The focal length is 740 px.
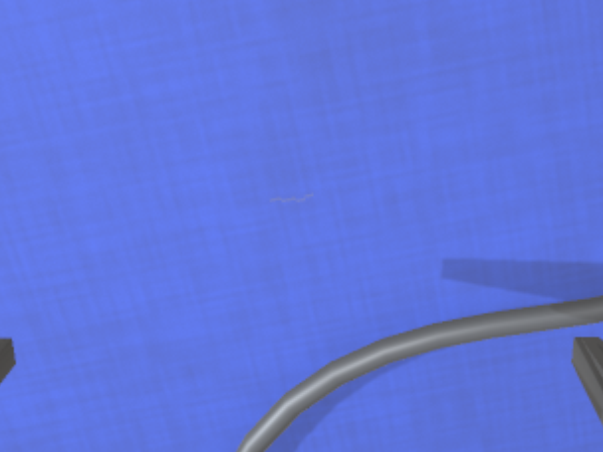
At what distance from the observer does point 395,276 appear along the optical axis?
0.580 feet

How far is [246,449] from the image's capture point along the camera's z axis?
0.190 meters

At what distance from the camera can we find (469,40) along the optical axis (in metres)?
0.155

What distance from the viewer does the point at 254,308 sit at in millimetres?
181

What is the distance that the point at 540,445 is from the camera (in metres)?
0.194
